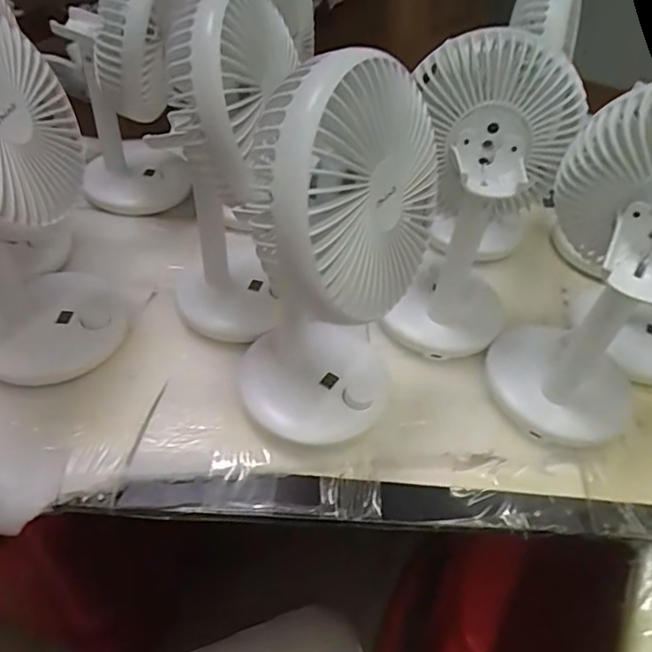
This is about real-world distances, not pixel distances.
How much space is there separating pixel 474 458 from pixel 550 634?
0.314 meters

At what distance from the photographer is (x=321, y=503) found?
1.171ft

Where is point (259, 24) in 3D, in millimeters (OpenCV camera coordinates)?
(-35, -160, 284)

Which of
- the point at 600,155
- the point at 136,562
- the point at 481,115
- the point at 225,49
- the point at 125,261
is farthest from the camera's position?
the point at 136,562

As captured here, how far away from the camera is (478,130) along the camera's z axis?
35.9cm

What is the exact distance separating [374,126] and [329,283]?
0.076 meters

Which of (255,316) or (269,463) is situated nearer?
(269,463)

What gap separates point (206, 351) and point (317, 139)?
0.804 feet

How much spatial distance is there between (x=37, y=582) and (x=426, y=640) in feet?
1.630

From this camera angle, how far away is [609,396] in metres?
0.393

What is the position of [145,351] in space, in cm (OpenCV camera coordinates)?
(-14.2, 2.0, 42.0)

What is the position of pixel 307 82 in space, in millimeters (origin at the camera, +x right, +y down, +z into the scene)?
(-8, -101, 223)

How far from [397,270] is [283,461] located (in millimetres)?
167

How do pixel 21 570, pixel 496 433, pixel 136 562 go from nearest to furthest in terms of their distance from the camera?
pixel 496 433 < pixel 21 570 < pixel 136 562

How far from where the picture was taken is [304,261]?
23.7cm

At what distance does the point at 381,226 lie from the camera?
0.871 ft

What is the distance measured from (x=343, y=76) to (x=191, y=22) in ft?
0.373

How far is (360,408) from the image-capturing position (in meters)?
0.378

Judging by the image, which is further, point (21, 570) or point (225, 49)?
point (21, 570)

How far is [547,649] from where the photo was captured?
1.846 feet

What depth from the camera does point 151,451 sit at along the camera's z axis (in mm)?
367

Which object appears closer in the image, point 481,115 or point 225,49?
point 225,49

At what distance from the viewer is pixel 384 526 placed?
35.3 cm
